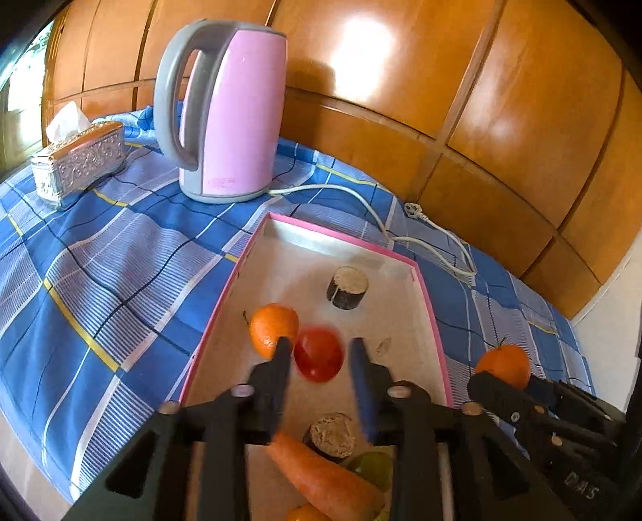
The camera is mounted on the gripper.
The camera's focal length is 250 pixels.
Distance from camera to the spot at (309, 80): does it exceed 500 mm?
No.
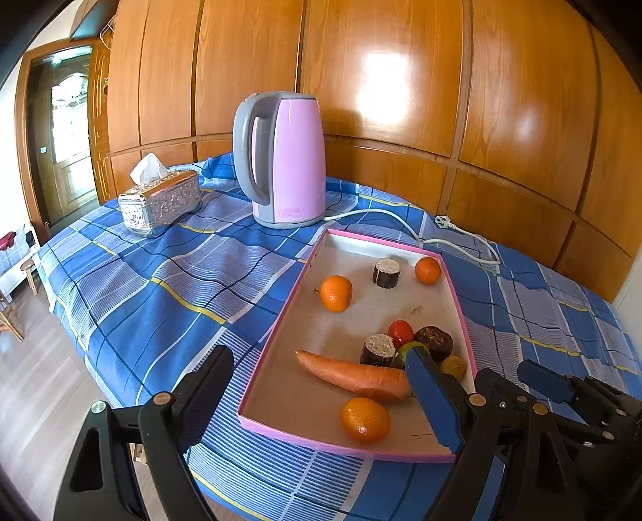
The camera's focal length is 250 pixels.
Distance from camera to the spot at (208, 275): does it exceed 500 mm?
No.
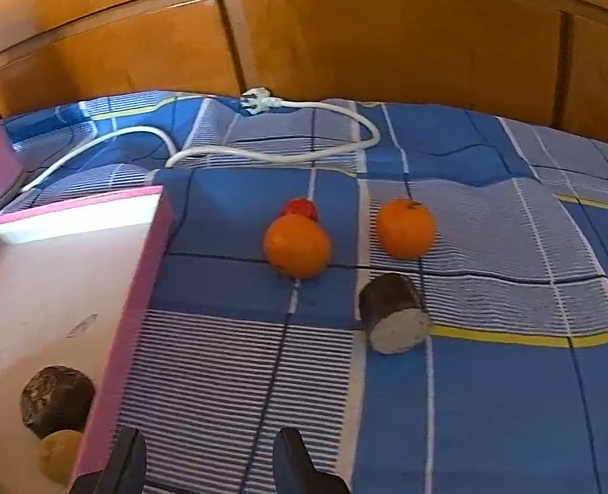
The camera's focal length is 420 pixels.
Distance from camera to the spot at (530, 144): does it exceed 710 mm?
No.
